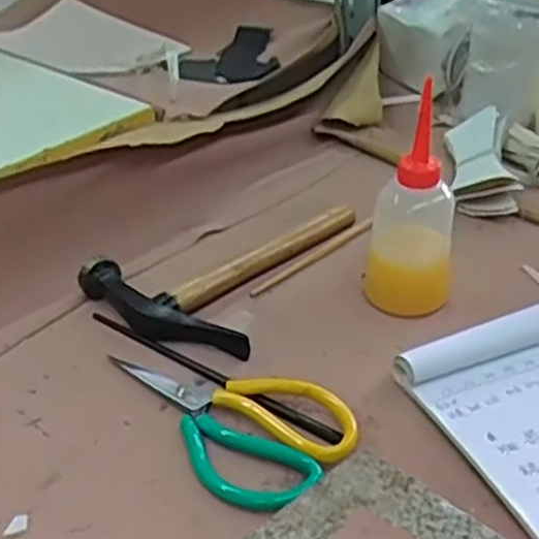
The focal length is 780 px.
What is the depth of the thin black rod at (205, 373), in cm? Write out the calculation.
Opposite edges: (96, 321), (343, 433)
True size: about 19.1 cm
Size in the image = sqrt((343 - 96)^2 + (433 - 321)^2) = 271 px
Depth = focal length * true size / size in the image = 780 * 19.1 / 271 = 55.0 cm
